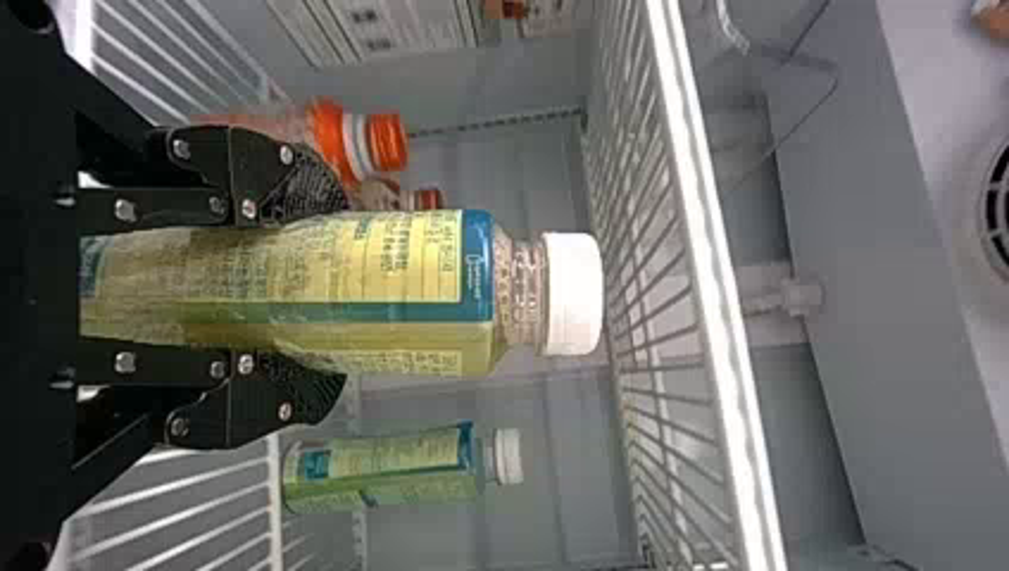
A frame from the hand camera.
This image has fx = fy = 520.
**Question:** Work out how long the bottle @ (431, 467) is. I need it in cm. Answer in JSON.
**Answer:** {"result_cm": 17.1}

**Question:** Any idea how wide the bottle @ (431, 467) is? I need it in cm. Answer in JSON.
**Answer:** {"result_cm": 5.0}

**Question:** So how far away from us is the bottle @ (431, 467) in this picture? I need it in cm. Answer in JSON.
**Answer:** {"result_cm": 36.5}

